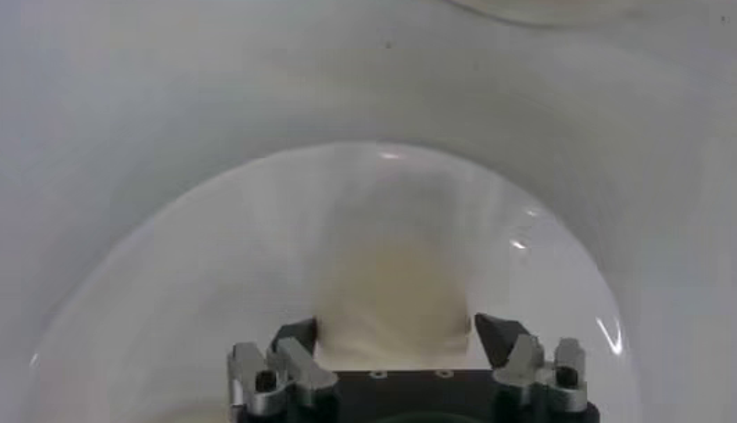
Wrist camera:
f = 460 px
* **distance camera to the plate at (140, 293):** 0.207 m.
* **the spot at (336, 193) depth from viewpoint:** 0.220 m.
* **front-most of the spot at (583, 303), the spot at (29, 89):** The spot at (29, 89).
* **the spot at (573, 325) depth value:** 0.247 m.
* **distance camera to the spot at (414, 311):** 0.237 m.
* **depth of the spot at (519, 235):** 0.237 m.
